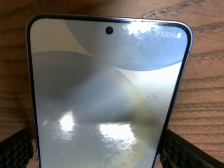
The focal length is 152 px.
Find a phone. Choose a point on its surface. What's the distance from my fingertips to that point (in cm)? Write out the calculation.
Where the fingertips would meet: pixel (89, 138), depth ≈ 9.5 cm
Phone: pixel (104, 79), depth ≈ 7.8 cm
Forward = object depth - fingertip depth = 7.8 - 9.5 = -1.7 cm
Right of the fingertips ≈ 0.8 cm
Down from the fingertips ≈ -3.6 cm
Distance = √(forward² + right² + down²) = √((-1.7)² + 0.8² + (-3.6)²) = 4.1 cm
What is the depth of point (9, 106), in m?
0.09
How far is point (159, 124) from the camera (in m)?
0.09
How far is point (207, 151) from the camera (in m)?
0.11
